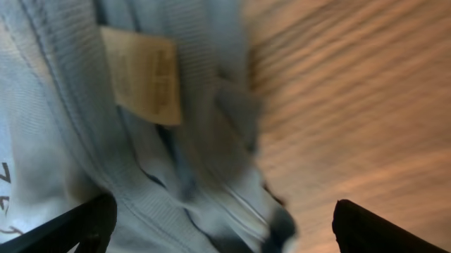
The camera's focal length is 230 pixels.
Operator: Estimate the gripper-frame move that brings the fingertips to the cloth located at column 82, row 150. Give it in mm. Tell me briefly.
Robot: Estimate: 65 millimeters left, 16 millimeters up and 18 millimeters forward.
